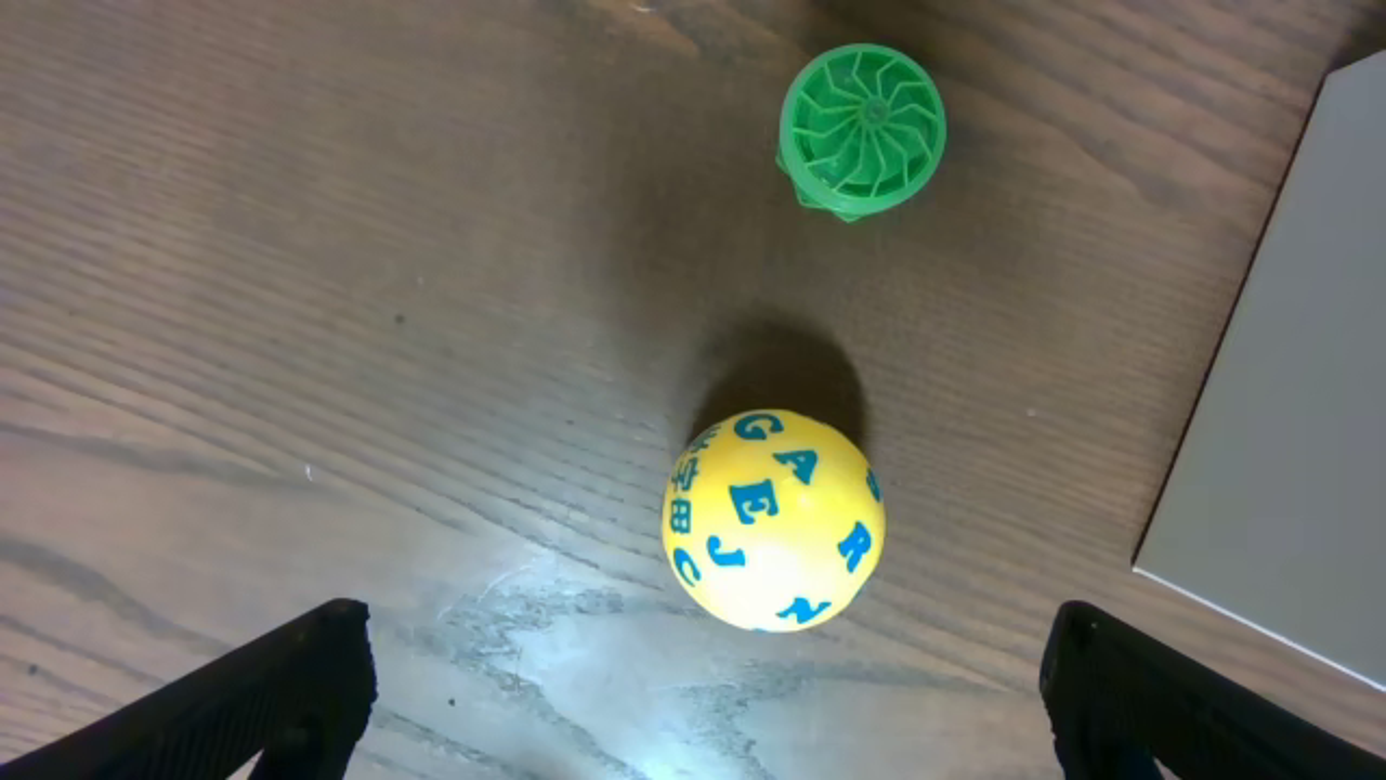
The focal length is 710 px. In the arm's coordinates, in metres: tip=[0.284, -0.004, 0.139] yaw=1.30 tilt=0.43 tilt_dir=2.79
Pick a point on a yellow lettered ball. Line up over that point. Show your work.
Yellow lettered ball: pixel (774, 521)
Spot straight below the gripper: (680, 504)
Offset right in the image ≈ 0.025 m
Offset up in the image ≈ -0.003 m
Image right, in the arm's axes = (cos(yaw), sin(yaw)) = (cos(1.30), sin(1.30)) = (0.267, 0.964)
Image up, in the arm's axes = (-sin(yaw), cos(yaw)) = (-0.964, 0.267)
Move = offset right * image right + offset up * image up = 0.025 * (0.267, 0.964) + (-0.003) * (-0.964, 0.267) = (0.010, 0.023) m
New position = tip + move = (0.284, -0.004) + (0.010, 0.023) = (0.294, 0.019) m
Distance to move = sqrt(0.010^2 + 0.023^2) = 0.025 m
Lined up already (within 0.02 m)? 0.025 >= 0.02, so no
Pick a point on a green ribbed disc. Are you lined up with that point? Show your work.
Green ribbed disc: pixel (860, 131)
Spot straight below the gripper: (680, 504)
Offset right in the image ≈ 0.055 m
Offset up in the image ≈ 0.111 m
Image right, in the arm's axes = (cos(yaw), sin(yaw)) = (cos(1.30), sin(1.30)) = (0.267, 0.964)
Image up, in the arm's axes = (-sin(yaw), cos(yaw)) = (-0.964, 0.267)
Move = offset right * image right + offset up * image up = 0.055 * (0.267, 0.964) + 0.111 * (-0.964, 0.267) = (-0.092, 0.083) m
New position = tip + move = (0.284, -0.004) + (-0.092, 0.083) = (0.192, 0.079) m
Distance to move = sqrt((-0.092)^2 + 0.083^2) = 0.124 m
Lined up (within 0.02 m)? 0.124 >= 0.02, so no
